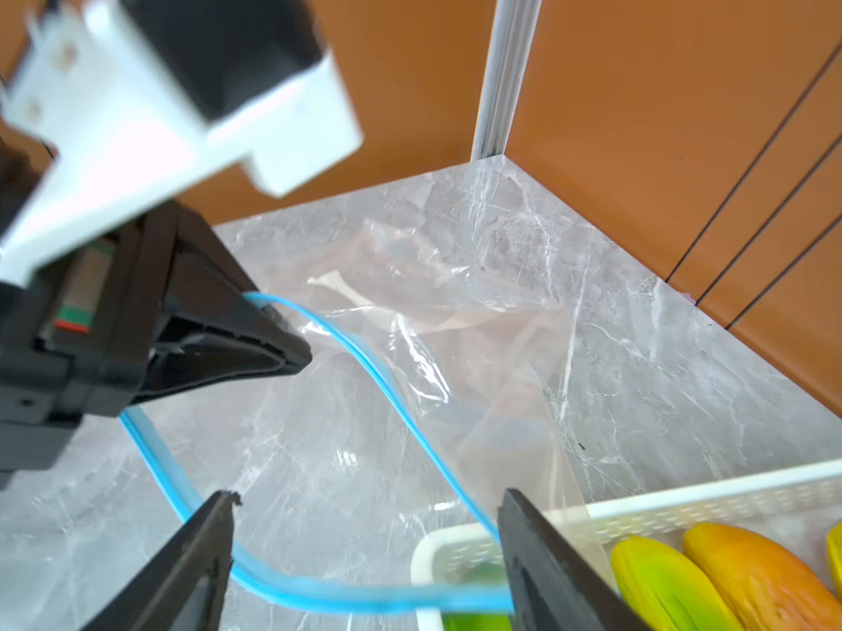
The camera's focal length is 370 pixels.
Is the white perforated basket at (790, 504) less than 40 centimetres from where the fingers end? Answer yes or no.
yes

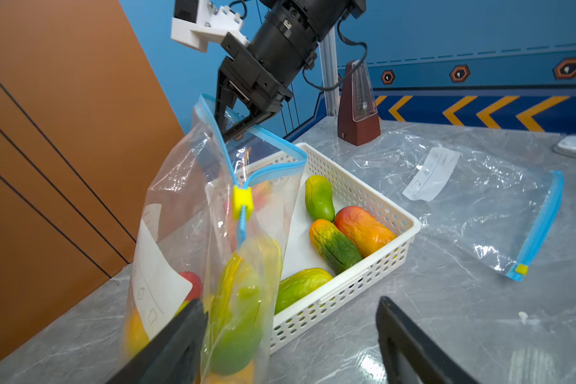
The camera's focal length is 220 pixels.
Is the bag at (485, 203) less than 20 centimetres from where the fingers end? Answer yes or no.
no

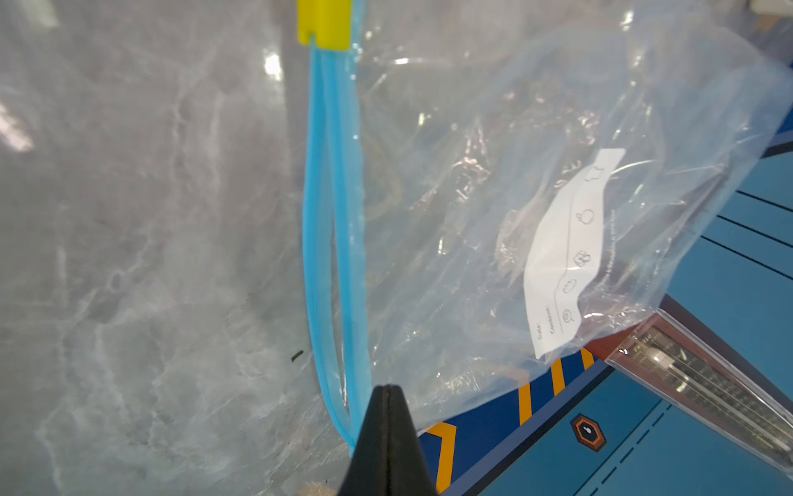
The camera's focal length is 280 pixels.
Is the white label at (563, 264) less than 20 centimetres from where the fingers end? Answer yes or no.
yes

